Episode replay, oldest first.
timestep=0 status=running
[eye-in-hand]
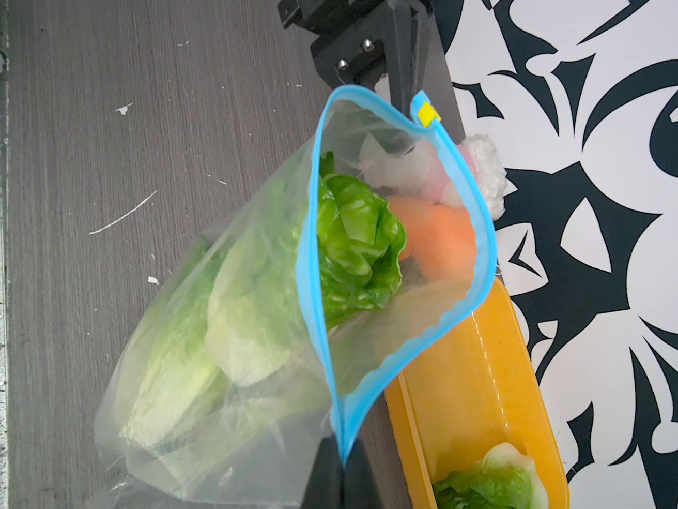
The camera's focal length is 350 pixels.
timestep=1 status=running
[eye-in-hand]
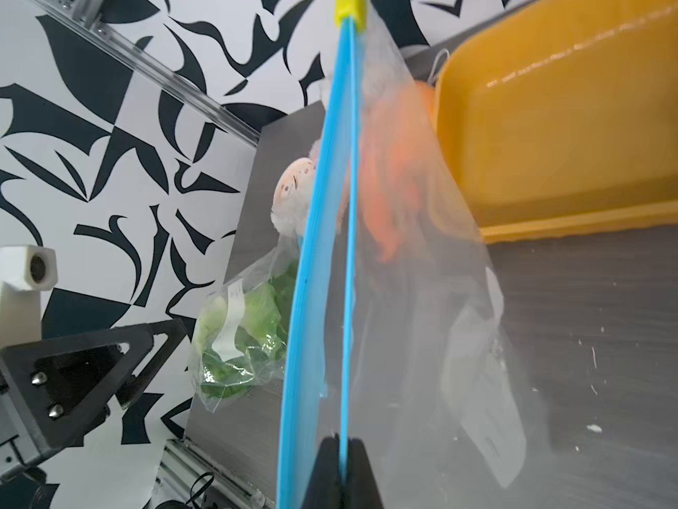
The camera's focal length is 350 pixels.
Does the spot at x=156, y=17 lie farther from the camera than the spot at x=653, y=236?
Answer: Yes
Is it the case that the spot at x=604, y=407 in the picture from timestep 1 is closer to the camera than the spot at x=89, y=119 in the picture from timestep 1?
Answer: Yes
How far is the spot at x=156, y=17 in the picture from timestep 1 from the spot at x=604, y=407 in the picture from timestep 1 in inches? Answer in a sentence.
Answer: The spot at x=604, y=407 in the picture from timestep 1 lies at a distance from the spot at x=156, y=17 in the picture from timestep 1 of about 34.1 in.
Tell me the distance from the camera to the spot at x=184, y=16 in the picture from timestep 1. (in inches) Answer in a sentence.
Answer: From where the picture was taken, the spot at x=184, y=16 in the picture from timestep 1 is about 25.5 in away.
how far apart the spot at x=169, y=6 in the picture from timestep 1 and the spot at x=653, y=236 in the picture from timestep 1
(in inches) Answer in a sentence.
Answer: Measured point to point, the spot at x=169, y=6 in the picture from timestep 1 and the spot at x=653, y=236 in the picture from timestep 1 are 30.7 in apart.
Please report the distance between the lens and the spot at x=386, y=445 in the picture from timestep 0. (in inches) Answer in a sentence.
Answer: The distance between the lens and the spot at x=386, y=445 in the picture from timestep 0 is 17.7 in.
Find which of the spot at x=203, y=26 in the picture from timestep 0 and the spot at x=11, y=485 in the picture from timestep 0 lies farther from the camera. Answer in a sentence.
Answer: From the camera's viewpoint, the farther of the spot at x=203, y=26 in the picture from timestep 0 and the spot at x=11, y=485 in the picture from timestep 0 is the spot at x=203, y=26 in the picture from timestep 0.
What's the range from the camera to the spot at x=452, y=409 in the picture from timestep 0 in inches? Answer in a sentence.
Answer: The camera is separated from the spot at x=452, y=409 in the picture from timestep 0 by 19.9 in.
